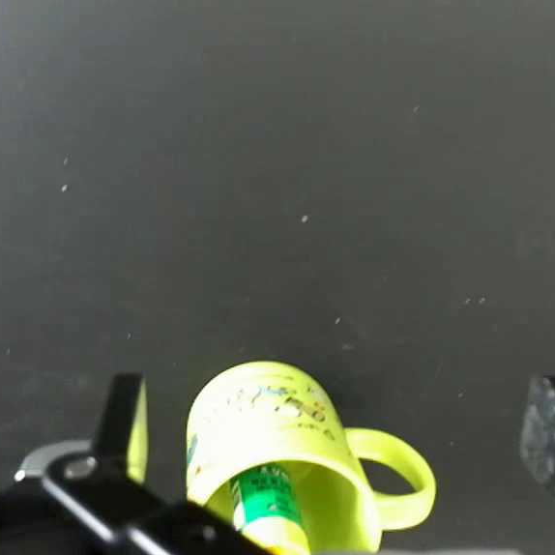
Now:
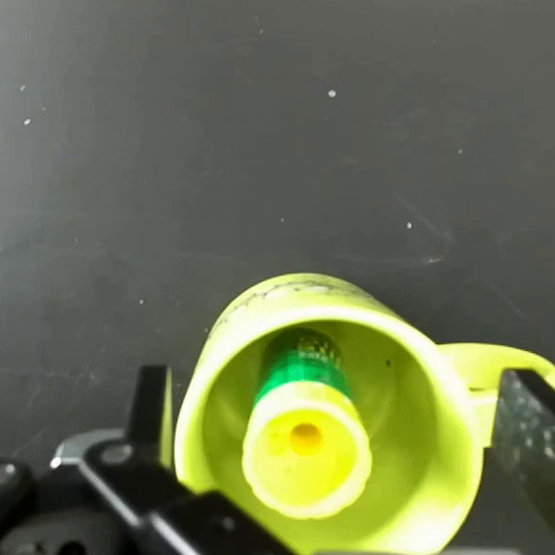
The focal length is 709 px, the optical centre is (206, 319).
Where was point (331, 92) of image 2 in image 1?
[306, 215]
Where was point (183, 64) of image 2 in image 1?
[200, 169]
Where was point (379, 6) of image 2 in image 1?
[357, 161]
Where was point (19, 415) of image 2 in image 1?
[15, 399]
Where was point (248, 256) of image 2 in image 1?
[216, 319]
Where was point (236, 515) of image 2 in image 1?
on the gripper
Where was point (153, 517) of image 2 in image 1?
on the gripper
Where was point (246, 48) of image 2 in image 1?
[250, 168]
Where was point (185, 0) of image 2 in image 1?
[212, 121]
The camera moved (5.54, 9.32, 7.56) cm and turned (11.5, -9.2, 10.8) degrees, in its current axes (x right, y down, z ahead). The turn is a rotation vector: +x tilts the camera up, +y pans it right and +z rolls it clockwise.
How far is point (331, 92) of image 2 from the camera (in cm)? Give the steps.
Match in image 1: (306, 215)
Lens distortion: small
With the camera's turn undone = (306, 215) rotated by (-11.5, 9.2, -10.8) degrees = (415, 328)
Parallax in y = 328 - 92 = 236 px
Pixels from centre = 328 - 319 = 9 px
Depth = (focal length * move down - pixels from centre * move ahead) / parallax = (709 * 9.32 - 9 * 7.56) / 236 = (6607.88 - 68.04) / 236 = 6539.84 / 236 = 27.7 cm
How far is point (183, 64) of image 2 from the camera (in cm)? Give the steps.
Match in image 1: (200, 169)
Lens distortion: small
With the camera's turn undone = (200, 169) rotated by (-11.5, 9.2, -10.8) degrees = (299, 305)
Parallax in y = 305 - 64 = 241 px
Pixels from centre = 305 - 319 = -14 px
Depth = (focal length * move down - pixels from centre * move ahead) / parallax = (709 * 9.32 - (-14) * 7.56) / 241 = (6607.88 - (-105.84)) / 241 = 6713.72 / 241 = 27.9 cm
